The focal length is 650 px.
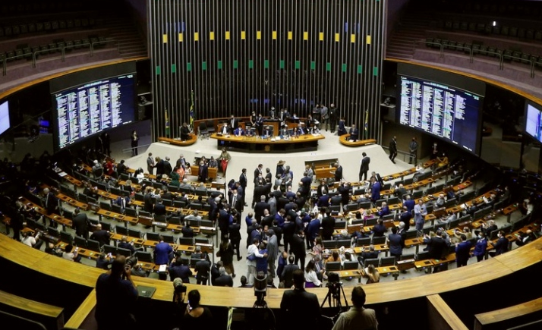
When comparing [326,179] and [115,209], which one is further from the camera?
[326,179]

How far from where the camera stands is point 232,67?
89.8 ft

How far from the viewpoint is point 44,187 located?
745 inches

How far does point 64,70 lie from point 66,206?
16.6 feet

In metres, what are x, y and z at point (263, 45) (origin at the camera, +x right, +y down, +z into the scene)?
(-0.30, -5.03, 27.35)

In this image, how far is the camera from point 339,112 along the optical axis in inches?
1056

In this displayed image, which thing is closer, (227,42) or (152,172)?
(152,172)

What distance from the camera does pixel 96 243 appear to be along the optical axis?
47.5 ft

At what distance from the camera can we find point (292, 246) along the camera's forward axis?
14.2 metres

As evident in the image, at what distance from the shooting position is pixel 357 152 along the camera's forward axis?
77.7 feet

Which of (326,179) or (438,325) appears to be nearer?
(438,325)

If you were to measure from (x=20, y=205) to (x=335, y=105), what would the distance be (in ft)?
46.2

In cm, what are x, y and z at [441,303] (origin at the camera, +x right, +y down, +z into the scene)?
(176, 143, 675)

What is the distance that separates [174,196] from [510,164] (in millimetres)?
9604

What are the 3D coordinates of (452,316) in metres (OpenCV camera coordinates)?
(1.80, 1.51, 6.48)

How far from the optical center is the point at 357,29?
2551cm

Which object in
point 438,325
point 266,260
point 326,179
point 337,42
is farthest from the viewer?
point 337,42

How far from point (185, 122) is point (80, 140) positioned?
18.4 feet

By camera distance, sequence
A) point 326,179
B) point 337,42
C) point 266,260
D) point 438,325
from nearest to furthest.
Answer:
point 438,325 < point 266,260 < point 326,179 < point 337,42

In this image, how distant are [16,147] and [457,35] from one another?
598 inches

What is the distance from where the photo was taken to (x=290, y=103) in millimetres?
27649

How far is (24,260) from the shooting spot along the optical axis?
7.06m

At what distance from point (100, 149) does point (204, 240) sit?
8.14 m
